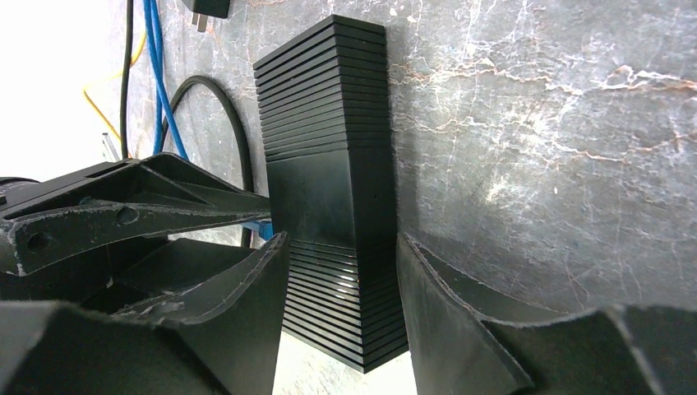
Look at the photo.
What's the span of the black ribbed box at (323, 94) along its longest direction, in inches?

5.5in.

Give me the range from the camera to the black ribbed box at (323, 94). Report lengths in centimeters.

14.2cm.

